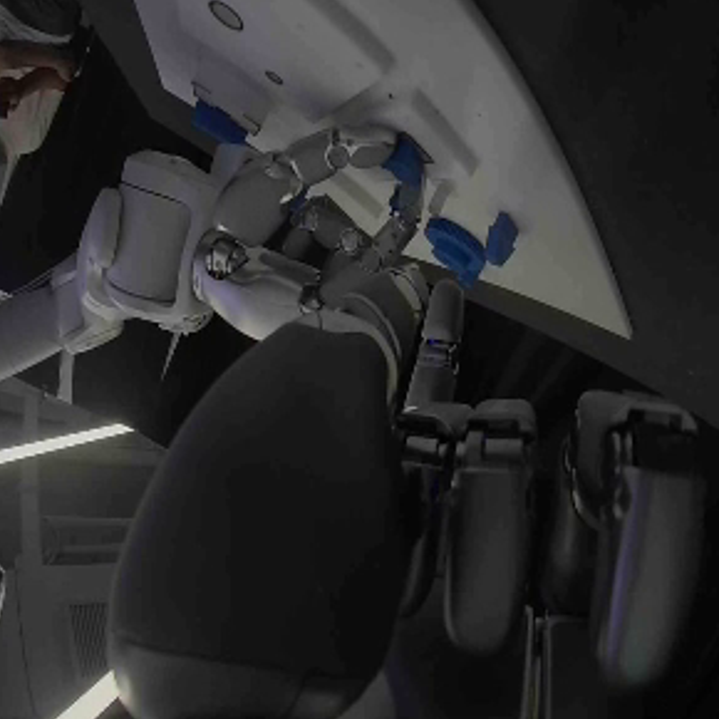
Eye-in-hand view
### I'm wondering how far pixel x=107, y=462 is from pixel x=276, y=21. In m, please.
2.958 m

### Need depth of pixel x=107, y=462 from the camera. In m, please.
2.191 m

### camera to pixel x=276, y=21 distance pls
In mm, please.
128 mm

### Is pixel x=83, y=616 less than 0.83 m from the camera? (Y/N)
N

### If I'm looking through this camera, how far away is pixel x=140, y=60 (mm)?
281 mm

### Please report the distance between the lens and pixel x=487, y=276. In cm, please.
32.7 cm

